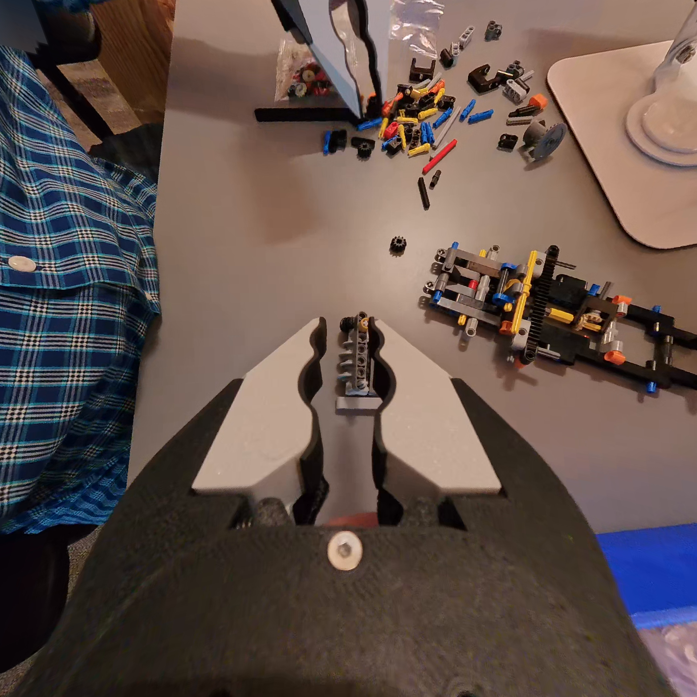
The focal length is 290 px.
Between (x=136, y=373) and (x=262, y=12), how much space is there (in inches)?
16.92

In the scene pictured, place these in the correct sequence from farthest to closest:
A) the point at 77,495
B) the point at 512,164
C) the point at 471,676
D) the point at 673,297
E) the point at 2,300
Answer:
1. the point at 77,495
2. the point at 512,164
3. the point at 673,297
4. the point at 2,300
5. the point at 471,676

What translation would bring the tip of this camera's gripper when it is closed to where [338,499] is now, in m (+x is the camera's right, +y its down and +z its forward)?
(-0.007, 0.119, 0.048)

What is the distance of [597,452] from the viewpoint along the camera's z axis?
0.667 ft

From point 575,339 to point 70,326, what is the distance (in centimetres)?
34.0

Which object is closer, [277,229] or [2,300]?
[2,300]

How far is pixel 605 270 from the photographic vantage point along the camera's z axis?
0.789 ft

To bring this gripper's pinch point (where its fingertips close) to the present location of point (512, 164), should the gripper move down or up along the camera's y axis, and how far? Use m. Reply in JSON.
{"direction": "up", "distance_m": 0.156}

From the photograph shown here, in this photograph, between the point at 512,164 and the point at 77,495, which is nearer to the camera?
the point at 512,164

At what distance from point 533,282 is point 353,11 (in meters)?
0.271

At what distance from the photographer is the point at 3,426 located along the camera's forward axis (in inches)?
6.44

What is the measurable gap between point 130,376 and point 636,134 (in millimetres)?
489

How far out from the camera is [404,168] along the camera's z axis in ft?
0.902

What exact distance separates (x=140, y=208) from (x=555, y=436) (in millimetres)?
411

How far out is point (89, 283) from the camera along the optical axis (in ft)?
0.604

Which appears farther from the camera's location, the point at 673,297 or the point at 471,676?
the point at 673,297

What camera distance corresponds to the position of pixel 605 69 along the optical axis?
29.5 cm

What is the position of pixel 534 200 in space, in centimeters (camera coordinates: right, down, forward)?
(16.6, -13.2, 26.1)

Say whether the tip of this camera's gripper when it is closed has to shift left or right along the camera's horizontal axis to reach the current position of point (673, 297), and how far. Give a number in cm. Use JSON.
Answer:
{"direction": "right", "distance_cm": 25.8}

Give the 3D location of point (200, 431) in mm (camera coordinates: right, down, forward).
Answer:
(-38, 21, 75)

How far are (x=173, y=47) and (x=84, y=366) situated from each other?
378mm

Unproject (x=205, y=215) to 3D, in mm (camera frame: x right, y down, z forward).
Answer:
(-130, -121, 267)

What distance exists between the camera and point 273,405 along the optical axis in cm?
8.3

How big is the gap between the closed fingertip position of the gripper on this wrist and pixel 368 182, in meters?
0.184

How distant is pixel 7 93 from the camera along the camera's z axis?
0.642 feet

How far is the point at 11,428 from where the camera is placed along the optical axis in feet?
0.546

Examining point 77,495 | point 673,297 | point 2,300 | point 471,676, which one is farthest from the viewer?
point 77,495
